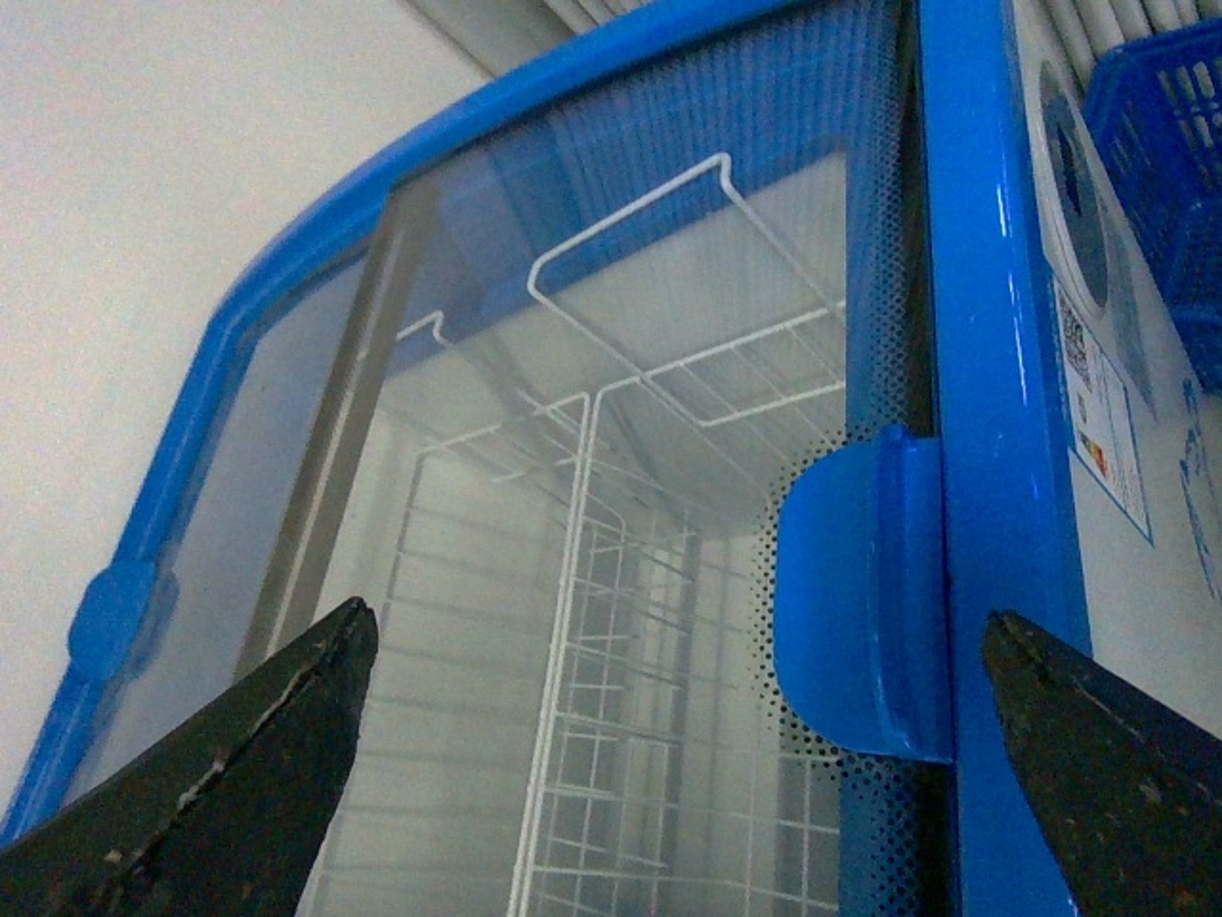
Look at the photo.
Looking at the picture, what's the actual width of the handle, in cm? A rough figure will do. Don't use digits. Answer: four centimetres
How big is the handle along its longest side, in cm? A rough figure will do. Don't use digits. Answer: eight centimetres
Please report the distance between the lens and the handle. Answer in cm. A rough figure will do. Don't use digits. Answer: eighteen centimetres
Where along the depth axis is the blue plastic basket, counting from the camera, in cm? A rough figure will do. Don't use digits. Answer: eighty centimetres
